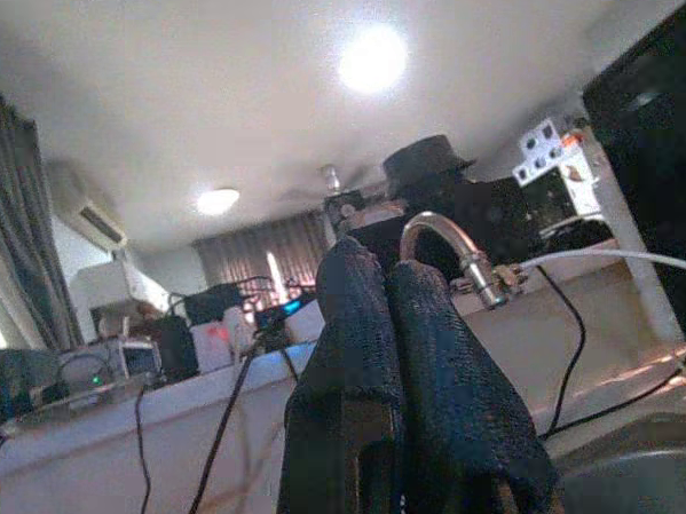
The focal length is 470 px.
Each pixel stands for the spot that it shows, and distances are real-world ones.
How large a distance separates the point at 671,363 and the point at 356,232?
496 millimetres

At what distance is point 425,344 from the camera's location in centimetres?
7.1

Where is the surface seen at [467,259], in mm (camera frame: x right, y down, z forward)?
(106, 2, 390)

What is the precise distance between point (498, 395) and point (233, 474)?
0.546m

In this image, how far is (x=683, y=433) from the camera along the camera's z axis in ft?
1.719

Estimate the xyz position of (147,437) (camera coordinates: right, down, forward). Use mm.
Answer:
(-223, 207, 528)

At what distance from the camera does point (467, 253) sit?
1.284ft

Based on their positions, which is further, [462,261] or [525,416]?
[462,261]

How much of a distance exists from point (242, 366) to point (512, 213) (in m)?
0.476

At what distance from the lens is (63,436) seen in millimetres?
511

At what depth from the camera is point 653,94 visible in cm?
51.2

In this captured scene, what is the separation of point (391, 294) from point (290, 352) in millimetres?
490

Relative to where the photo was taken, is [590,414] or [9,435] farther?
[590,414]

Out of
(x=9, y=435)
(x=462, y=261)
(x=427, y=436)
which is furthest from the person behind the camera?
(x=9, y=435)

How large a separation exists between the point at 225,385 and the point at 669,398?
578 millimetres

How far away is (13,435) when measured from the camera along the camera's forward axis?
18.39 inches

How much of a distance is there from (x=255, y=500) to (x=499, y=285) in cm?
38.2

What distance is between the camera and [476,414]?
2.34 inches

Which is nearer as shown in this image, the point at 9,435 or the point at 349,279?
the point at 349,279

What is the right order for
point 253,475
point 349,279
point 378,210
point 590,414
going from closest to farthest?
point 349,279, point 253,475, point 590,414, point 378,210

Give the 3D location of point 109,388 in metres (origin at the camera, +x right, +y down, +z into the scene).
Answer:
(-0.251, 0.142, 0.499)

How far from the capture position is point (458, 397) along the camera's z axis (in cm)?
6.2

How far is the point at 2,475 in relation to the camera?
1.644 ft
